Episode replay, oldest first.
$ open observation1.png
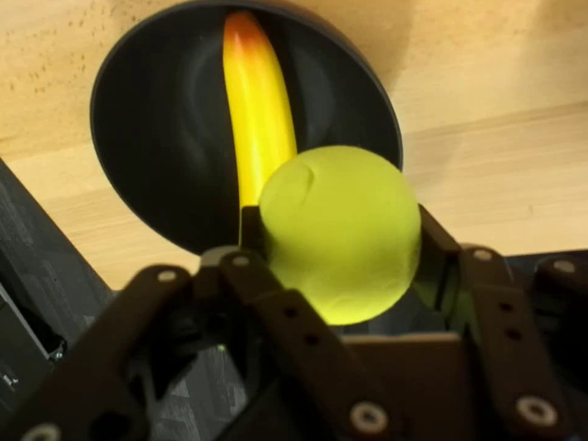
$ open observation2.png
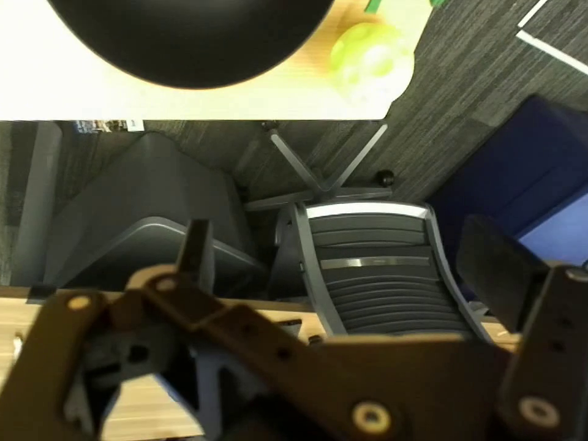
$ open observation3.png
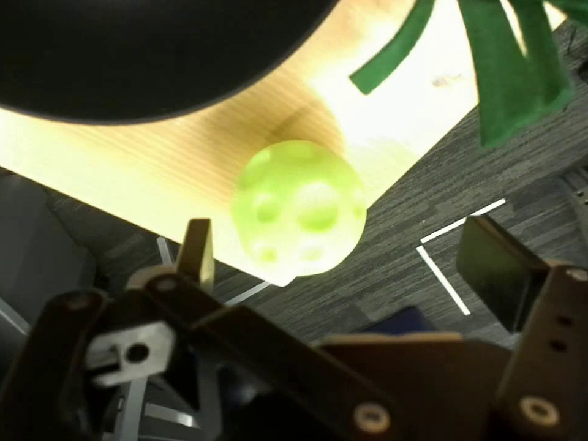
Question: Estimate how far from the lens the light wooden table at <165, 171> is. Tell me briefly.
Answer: 30.9 cm or so.

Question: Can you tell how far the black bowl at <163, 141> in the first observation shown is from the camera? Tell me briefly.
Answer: Estimated at 28.5 cm.

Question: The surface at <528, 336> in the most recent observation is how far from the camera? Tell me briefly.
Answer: Around 8.8 cm.

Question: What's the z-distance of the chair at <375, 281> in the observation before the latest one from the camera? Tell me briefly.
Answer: Looks like 110.2 cm.

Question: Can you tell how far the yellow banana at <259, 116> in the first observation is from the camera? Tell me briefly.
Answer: That's 23.9 cm.

